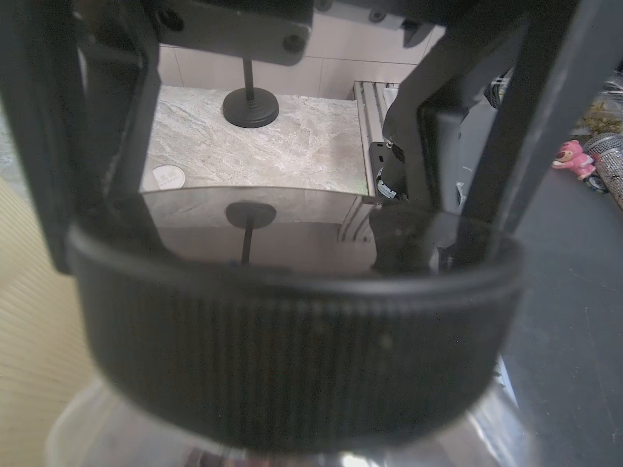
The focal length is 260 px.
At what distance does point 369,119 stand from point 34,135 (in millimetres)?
565

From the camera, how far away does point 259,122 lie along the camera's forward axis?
19.96 inches

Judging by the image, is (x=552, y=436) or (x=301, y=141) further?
(x=301, y=141)

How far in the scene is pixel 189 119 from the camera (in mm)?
503

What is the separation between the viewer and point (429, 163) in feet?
0.289

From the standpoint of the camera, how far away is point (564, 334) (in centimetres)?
34.0

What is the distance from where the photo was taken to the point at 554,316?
1.153 feet

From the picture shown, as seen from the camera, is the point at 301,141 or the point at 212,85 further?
the point at 212,85

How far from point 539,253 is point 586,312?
0.083 meters

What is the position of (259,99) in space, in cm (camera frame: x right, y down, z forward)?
(-11.1, -25.4, 53.7)

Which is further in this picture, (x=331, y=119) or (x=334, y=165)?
(x=331, y=119)

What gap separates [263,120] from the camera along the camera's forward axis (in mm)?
509

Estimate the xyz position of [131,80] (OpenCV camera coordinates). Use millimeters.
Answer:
(-53, -42, 74)

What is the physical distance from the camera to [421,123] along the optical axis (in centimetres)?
9.1

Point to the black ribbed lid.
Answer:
[289, 336]

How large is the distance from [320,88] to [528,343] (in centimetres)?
58.3

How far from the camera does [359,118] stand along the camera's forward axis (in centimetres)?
55.7

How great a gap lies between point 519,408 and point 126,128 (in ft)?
1.297
